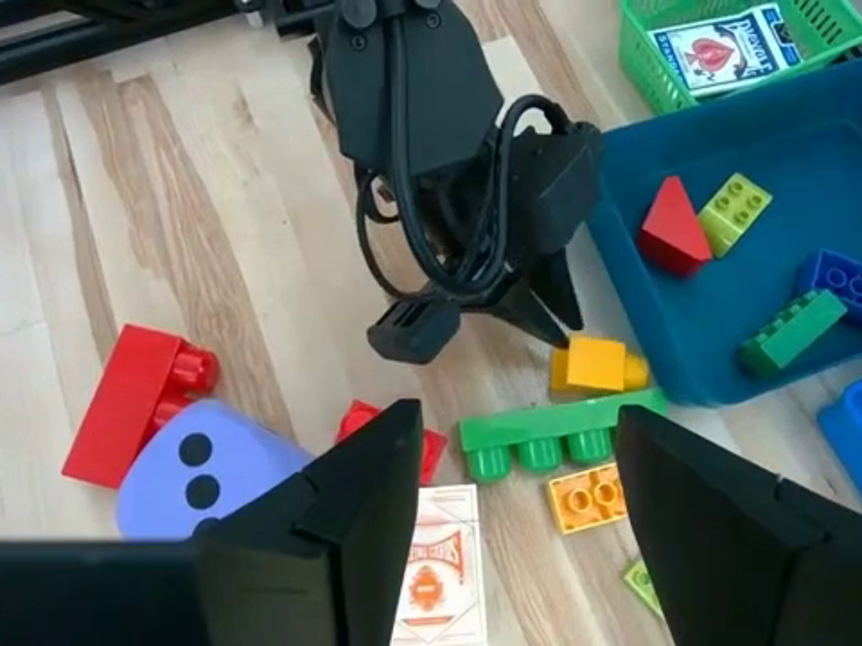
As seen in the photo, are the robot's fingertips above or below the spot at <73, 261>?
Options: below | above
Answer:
below
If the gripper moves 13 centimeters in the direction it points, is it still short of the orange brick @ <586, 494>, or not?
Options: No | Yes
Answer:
Yes
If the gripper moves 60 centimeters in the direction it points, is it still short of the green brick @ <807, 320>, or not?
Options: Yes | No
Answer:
No
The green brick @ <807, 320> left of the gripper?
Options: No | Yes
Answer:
No
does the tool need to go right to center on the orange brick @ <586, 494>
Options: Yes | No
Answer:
Yes
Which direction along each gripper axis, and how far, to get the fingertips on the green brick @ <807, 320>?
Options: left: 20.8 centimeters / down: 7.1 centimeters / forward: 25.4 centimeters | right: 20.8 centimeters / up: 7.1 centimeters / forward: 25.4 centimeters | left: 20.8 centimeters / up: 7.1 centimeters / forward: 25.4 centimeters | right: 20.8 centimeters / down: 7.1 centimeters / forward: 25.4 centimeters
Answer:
right: 20.8 centimeters / down: 7.1 centimeters / forward: 25.4 centimeters
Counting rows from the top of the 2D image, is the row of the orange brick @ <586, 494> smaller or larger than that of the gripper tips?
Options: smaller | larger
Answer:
larger
